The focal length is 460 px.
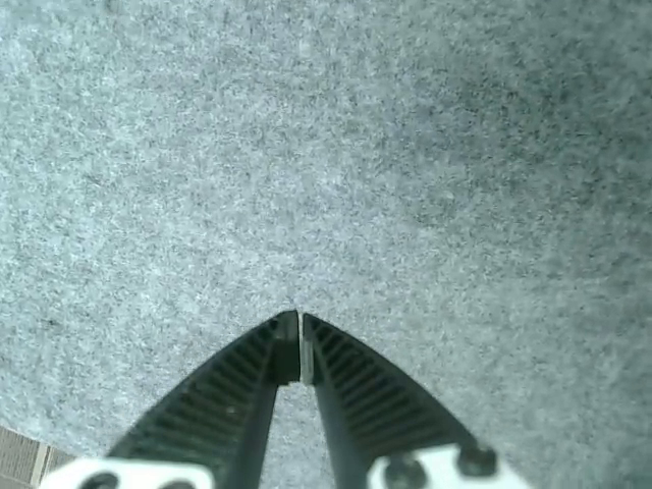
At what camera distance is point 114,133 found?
20.9 centimetres

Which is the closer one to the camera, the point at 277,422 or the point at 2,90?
the point at 2,90

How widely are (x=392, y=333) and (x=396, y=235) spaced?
50 mm

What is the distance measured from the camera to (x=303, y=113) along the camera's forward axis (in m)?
0.200

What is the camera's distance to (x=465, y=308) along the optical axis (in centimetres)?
21.9

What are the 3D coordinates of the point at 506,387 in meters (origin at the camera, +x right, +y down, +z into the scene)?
(0.090, 0.070, 0.229)

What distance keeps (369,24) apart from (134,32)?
0.099 meters

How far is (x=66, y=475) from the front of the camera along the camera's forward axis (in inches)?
2.85

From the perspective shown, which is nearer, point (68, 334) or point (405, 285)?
point (405, 285)

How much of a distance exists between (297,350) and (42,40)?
183 mm

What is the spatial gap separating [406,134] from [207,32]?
95 millimetres

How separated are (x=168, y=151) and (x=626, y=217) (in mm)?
205

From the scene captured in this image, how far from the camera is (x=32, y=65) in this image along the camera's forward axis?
0.204 meters

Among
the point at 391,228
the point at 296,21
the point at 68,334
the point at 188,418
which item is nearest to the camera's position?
the point at 188,418

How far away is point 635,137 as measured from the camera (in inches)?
7.56

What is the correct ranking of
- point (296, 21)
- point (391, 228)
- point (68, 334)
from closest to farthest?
point (296, 21) < point (391, 228) < point (68, 334)

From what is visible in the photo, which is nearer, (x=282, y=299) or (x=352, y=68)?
(x=352, y=68)

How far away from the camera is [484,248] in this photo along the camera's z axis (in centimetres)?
21.0

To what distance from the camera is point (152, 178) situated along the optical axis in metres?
0.214

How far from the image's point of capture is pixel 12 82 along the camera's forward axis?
20.6 centimetres

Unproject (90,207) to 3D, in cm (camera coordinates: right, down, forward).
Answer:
(-11.2, -1.8, 22.0)

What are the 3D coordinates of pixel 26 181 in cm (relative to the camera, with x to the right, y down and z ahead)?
(-14.1, -3.0, 21.9)

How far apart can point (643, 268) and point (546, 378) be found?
6.7 centimetres
